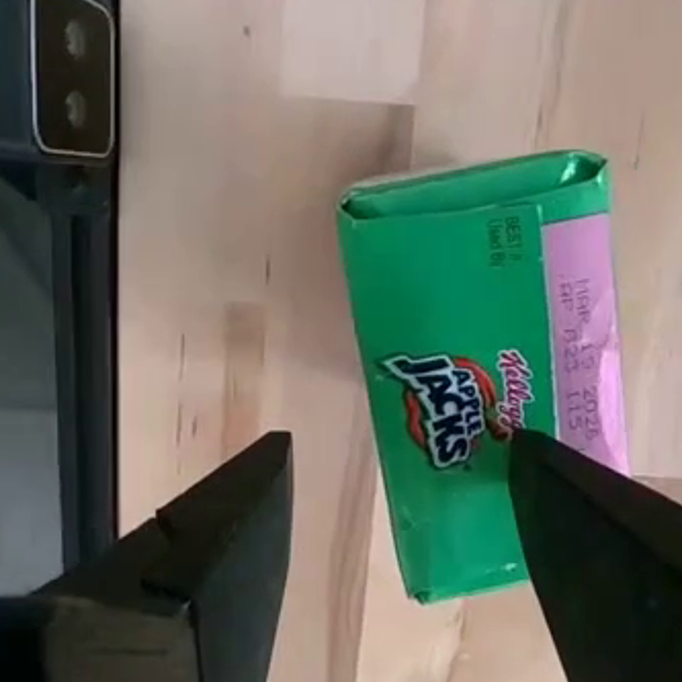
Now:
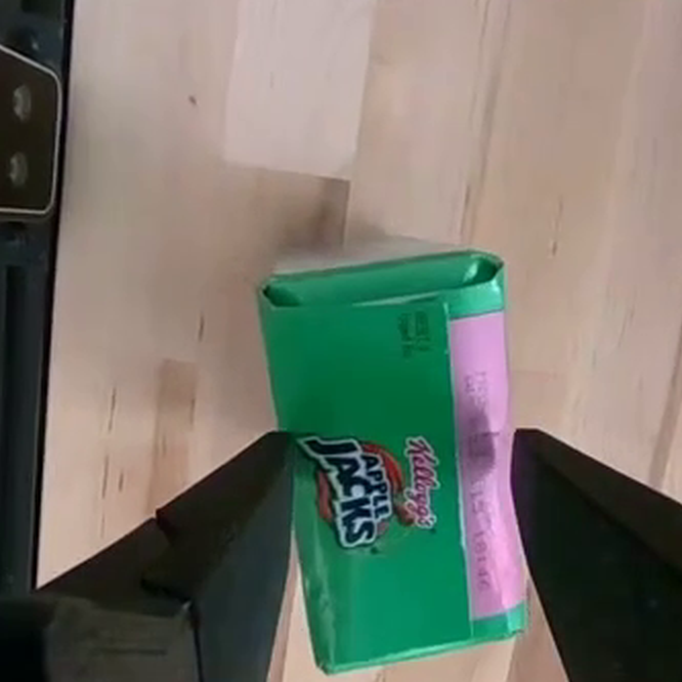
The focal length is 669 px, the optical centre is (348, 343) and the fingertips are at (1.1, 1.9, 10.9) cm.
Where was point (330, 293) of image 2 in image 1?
[415, 203]
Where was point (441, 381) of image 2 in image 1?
[535, 291]
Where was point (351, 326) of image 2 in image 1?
[437, 236]
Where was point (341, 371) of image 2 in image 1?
[426, 290]
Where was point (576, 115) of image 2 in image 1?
[658, 18]
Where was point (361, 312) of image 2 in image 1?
[448, 220]
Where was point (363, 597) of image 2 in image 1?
[456, 518]
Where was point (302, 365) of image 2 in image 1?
[386, 281]
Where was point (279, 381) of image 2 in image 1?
[361, 301]
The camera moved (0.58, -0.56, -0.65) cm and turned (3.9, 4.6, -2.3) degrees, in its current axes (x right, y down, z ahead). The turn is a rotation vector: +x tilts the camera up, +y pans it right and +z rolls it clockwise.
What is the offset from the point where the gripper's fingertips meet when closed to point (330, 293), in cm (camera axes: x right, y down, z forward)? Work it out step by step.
Same point in image 1: (415, 203)
Lens distortion: small
With the camera's turn undone = (415, 203) rotated by (-3.9, -4.6, 2.3) degrees = (365, 252)
Disparity in y = 252 − 293 = -41 px
Pixels from centre = 252 − 343 = -91 px
Depth = (focal length × move down − pixels from centre × move ahead) / disparity = (669 × (-0.56) − (-91) × (-0.65)) / (-41) = (-374.64 − 59.15) / (-41) = -433.79 / (-41) = 10.6 cm
Right of the camera = (x − centre x) × depth / focal length = (330 − 348) × 10.6 / 669 = -0.3 cm
Down from the camera = (y − centre y) × depth / focal length = (293 − 343) × 10.6 / 669 = -0.8 cm
Offset = (right, down, depth) − fingertips = (-0.3, -0.8, 10.6) − (1.1, 1.9, 10.9) = (-1.4, -2.7, -0.3) cm
If I closed now, would that point be between the fingertips? no
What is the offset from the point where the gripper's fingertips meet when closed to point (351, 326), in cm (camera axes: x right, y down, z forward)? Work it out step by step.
Same point in image 1: (437, 236)
Lens distortion: small
With the camera's turn undone = (437, 236) rotated by (-3.9, -4.6, 2.3) degrees = (386, 285)
Disparity in y = 285 − 326 = -41 px
Pixels from centre = 285 − 343 = -58 px
Depth = (focal length × move down − pixels from centre × move ahead) / disparity = (669 × (-0.56) − (-58) × (-0.65)) / (-41) = (-374.64 − 37.7) / (-41) = -412.34 / (-41) = 10.1 cm
Right of the camera = (x − centre x) × depth / focal length = (351 − 348) × 10.1 / 669 = 0.0 cm
Down from the camera = (y − centre y) × depth / focal length = (326 − 343) × 10.1 / 669 = -0.3 cm
Offset = (right, down, depth) − fingertips = (0.0, -0.3, 10.1) − (1.1, 1.9, 10.9) = (-1.1, -2.2, -0.8) cm
If I closed now, would that point be between the fingertips? no
